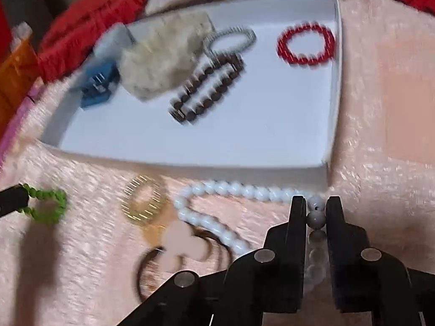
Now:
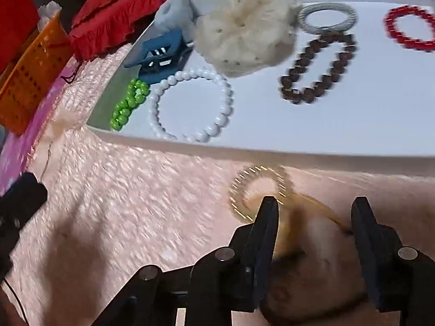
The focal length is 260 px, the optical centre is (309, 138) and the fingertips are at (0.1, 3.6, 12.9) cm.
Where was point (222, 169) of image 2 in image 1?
[125, 179]
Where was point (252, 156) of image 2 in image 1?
[145, 168]
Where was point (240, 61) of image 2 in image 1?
[148, 87]
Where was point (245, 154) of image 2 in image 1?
[140, 166]
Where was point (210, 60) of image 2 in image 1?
[127, 86]
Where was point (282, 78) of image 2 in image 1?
[174, 100]
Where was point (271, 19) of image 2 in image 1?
[174, 50]
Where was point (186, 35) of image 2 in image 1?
[118, 63]
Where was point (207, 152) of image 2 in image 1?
[116, 165]
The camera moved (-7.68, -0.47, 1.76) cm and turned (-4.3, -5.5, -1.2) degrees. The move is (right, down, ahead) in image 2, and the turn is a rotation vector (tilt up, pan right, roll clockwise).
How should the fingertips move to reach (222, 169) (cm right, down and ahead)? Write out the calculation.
Same point in image 1: (125, 179)
Lens distortion: too large to triangulate
Depth ≈ 17.2 cm
Right of the camera ≈ -6.0 cm
Down from the camera ≈ 2.1 cm
From the fingertips = (right, down, depth) − fingertips = (-6.0, 2.1, 17.2) − (0.1, 3.6, 12.9) = (-6.1, -1.5, 4.3) cm
Would closing now pinch that exact spot? no
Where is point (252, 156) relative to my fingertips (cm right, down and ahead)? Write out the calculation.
Same point in image 1: (145, 168)
Lens distortion: too large to triangulate
Depth ≈ 15.7 cm
Right of the camera = (x − centre x) × depth ÷ focal length = (252 − 309) × 15.7 ÷ 260 = -3.4 cm
Down from the camera = (y − centre y) × depth ÷ focal length = (156 − 138) × 15.7 ÷ 260 = 1.1 cm
From the fingertips = (right, down, depth) − fingertips = (-3.4, 1.1, 15.7) − (0.1, 3.6, 12.9) = (-3.5, -2.5, 2.8) cm
Would closing now pinch that exact spot? no
